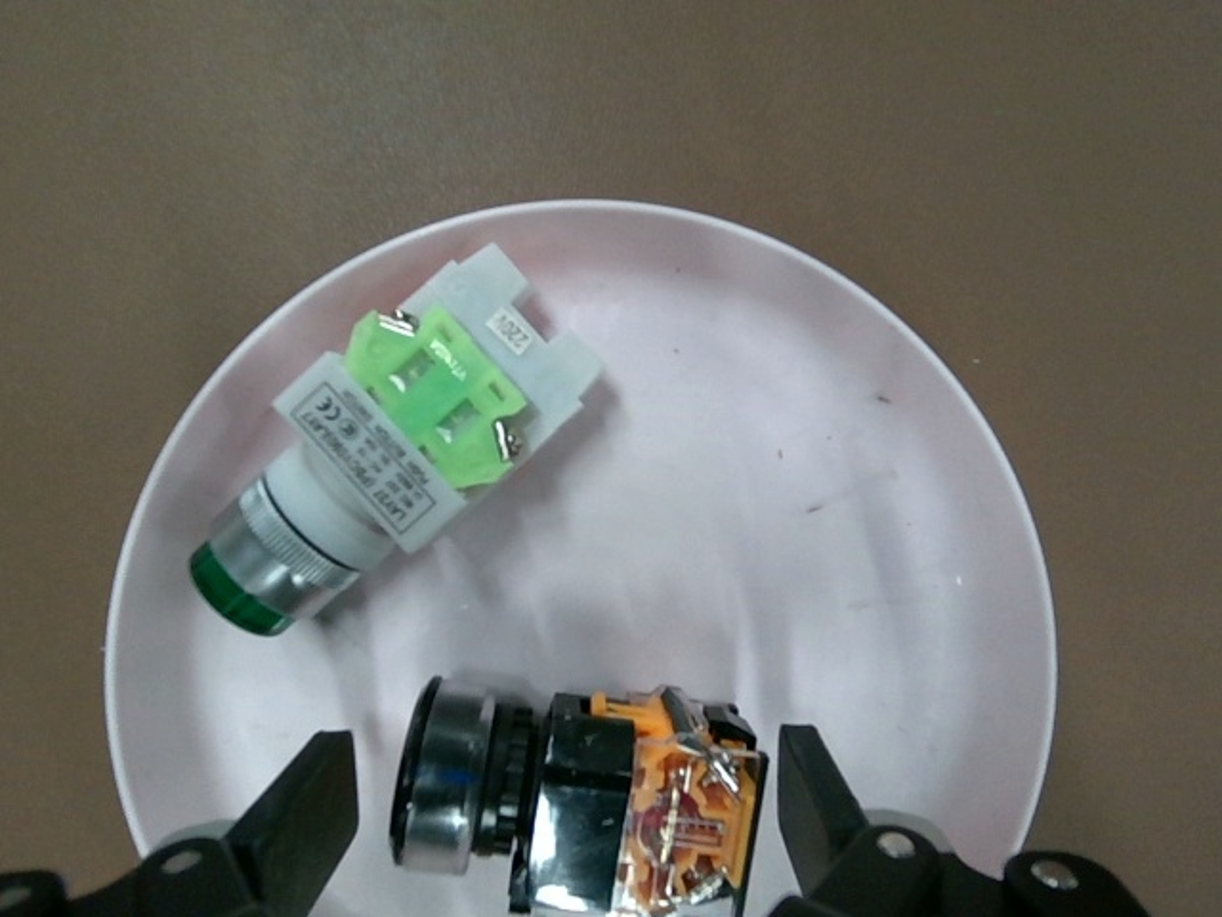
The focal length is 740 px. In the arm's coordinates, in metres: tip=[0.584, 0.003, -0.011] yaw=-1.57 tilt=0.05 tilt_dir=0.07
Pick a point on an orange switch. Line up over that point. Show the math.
Orange switch: at (590, 793)
Spot straight below the gripper: (570, 747)
Error right in the picture ~ 0.006 m
Error up in the picture ~ 0.004 m
Picture right, in the arm's axes = (cos(yaw), sin(yaw)) = (cos(-1.57), sin(-1.57)) = (0.001, -1.000)
Picture up, in the arm's axes = (-sin(yaw), cos(yaw)) = (1.000, 0.001)
Move = error right * picture right + error up * picture up = 0.006 * (0.001, -1.000) + 0.004 * (1.000, 0.001) = (0.004, -0.006) m
Goal = tip + move = (0.584, 0.003) + (0.004, -0.006) = (0.588, -0.003) m
Length of the move = sqrt(0.004**2 + (-0.006)**2) = 0.007 m
Lined up before moving (within 0.02 m)? 0.007 < 0.02, so yes
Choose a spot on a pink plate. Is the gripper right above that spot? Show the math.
Pink plate: at (820, 480)
Spot straight below the gripper: (570, 747)
Error right in the picture ~ 0.055 m
Error up in the picture ~ 0.059 m
Picture right, in the arm's axes = (cos(yaw), sin(yaw)) = (cos(-1.57), sin(-1.57)) = (0.001, -1.000)
Picture up, in the arm's axes = (-sin(yaw), cos(yaw)) = (1.000, 0.001)
Move = error right * picture right + error up * picture up = 0.055 * (0.001, -1.000) + 0.059 * (1.000, 0.001) = (0.059, -0.055) m
Goal = tip + move = (0.584, 0.003) + (0.059, -0.055) = (0.643, -0.052) m
Length of the move = sqrt(0.059**2 + (-0.055)**2) = 0.081 m
Lined up (within 0.02 m)? 0.081 >= 0.02, so no
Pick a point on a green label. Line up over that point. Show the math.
Green label: at (413, 428)
Spot straight below the gripper: (570, 747)
Error right in the picture ~ -0.024 m
Error up in the picture ~ 0.071 m
Picture right, in the arm's axes = (cos(yaw), sin(yaw)) = (cos(-1.57), sin(-1.57)) = (0.001, -1.000)
Picture up, in the arm's axes = (-sin(yaw), cos(yaw)) = (1.000, 0.001)
Move = error right * picture right + error up * picture up = -0.024 * (0.001, -1.000) + 0.071 * (1.000, 0.001) = (0.071, 0.024) m
Goal = tip + move = (0.584, 0.003) + (0.071, 0.024) = (0.655, 0.027) m
Length of the move = sqrt(0.071**2 + 0.024**2) = 0.075 m
Lined up before moving (within 0.02 m)? 0.075 >= 0.02, so no
